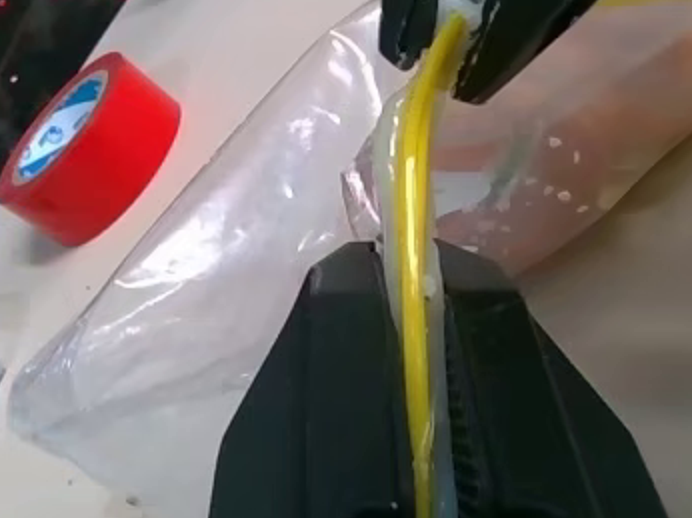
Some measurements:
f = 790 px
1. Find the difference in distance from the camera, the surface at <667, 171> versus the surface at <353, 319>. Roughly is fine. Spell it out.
twelve centimetres
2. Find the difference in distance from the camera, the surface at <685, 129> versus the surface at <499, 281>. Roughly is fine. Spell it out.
eleven centimetres
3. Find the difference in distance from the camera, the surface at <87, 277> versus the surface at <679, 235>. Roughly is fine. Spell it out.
twenty-two centimetres
